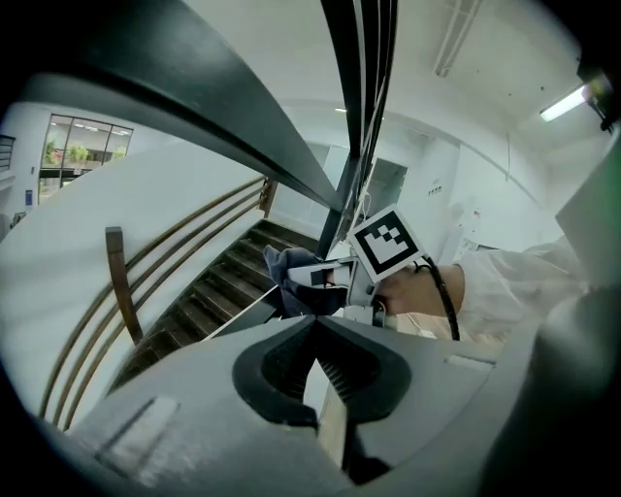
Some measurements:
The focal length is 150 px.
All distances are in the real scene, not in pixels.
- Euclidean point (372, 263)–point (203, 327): 160.2 cm
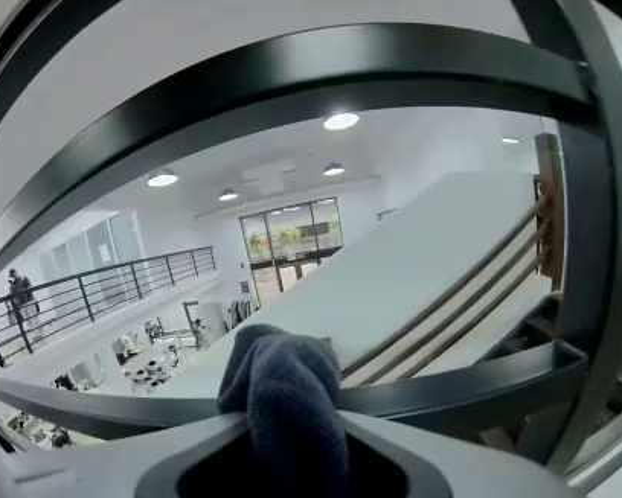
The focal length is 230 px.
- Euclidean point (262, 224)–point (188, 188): 253.8 cm
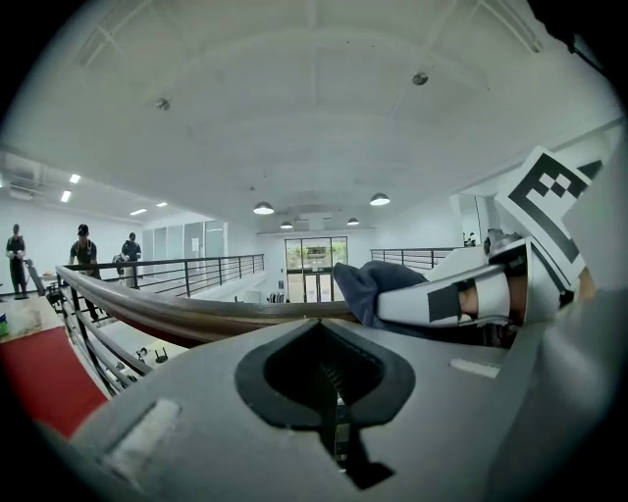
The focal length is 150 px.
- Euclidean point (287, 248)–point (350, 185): 438.7 cm
